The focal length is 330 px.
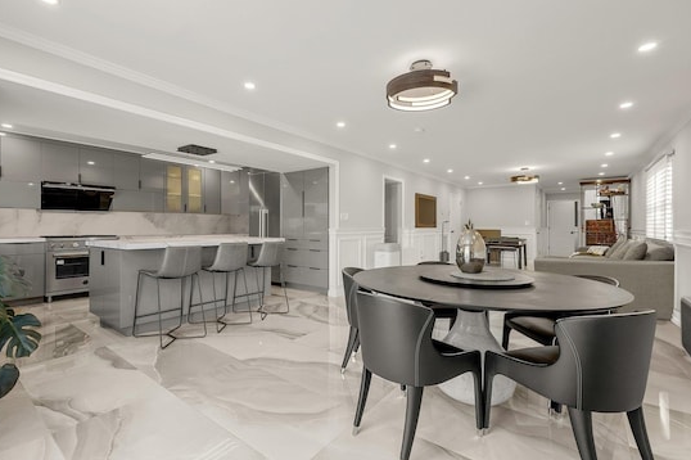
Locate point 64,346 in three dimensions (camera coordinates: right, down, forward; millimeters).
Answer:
(-2572, 1060, 2960)

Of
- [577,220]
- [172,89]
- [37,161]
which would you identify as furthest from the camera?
[577,220]

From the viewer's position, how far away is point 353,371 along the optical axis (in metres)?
2.60

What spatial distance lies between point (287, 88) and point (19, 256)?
4.39 metres

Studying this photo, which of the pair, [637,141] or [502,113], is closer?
[502,113]

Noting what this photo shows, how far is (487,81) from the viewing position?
3.05 m

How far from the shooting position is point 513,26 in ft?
7.22

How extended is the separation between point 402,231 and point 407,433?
231 inches

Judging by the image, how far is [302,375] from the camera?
250cm

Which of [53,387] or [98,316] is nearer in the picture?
[53,387]

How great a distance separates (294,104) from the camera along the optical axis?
3585mm

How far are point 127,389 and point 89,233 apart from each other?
411 centimetres

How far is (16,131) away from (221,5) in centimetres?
446

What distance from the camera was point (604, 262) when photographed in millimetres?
4227

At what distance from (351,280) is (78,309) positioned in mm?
4102

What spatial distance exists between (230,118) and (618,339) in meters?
3.73

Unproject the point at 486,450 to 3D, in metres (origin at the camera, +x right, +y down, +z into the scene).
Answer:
(0.69, 1.09, 1.73)

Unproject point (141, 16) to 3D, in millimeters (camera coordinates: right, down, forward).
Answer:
(-1298, -1361, 2016)

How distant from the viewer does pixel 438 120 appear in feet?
13.8

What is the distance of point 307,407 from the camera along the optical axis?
207 centimetres

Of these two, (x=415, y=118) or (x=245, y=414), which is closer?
(x=245, y=414)

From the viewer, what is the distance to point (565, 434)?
1.89m

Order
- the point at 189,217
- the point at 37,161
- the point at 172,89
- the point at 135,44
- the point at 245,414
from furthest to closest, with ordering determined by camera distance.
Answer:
1. the point at 189,217
2. the point at 37,161
3. the point at 172,89
4. the point at 135,44
5. the point at 245,414
